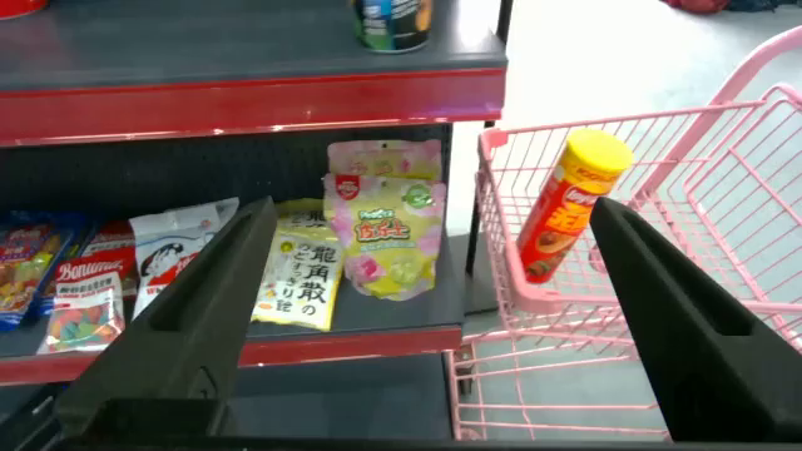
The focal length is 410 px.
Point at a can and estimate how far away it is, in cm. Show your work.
Position in the image: (394, 20)
Edges: (355, 26), (430, 26)
Span in the image = 430 - 355 = 75 px
True span ≈ 6.2 cm
Depth = focal length · true span / span in the image = 410 · 6.2 / 75 = 33.9 cm
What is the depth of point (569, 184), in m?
0.456
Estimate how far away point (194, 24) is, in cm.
40.2
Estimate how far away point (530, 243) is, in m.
0.534
